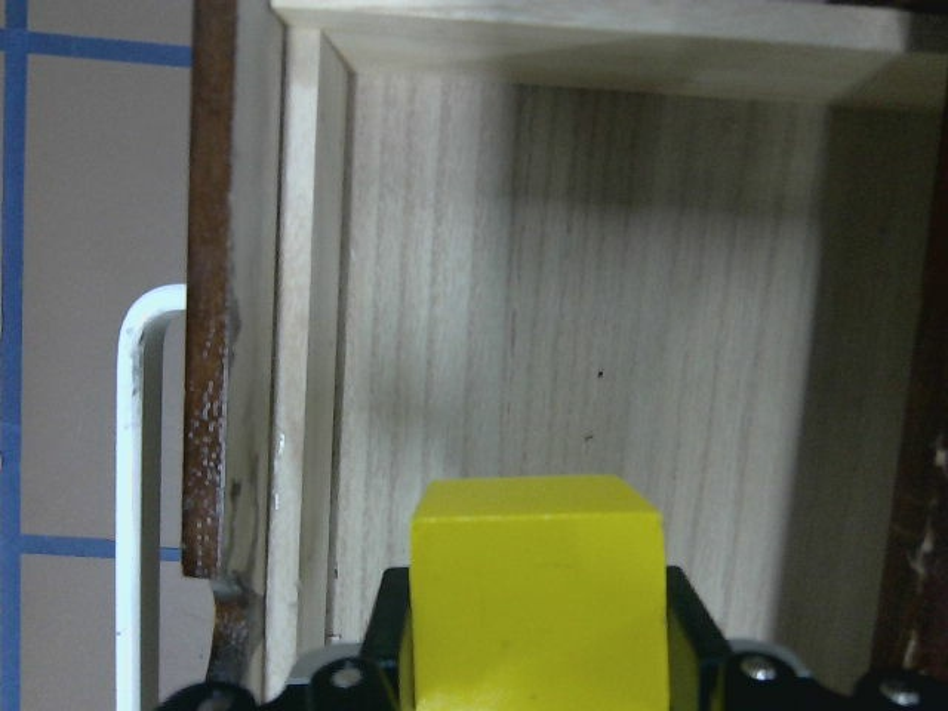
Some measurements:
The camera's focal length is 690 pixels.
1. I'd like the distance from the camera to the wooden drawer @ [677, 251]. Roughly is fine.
Approx. 22cm
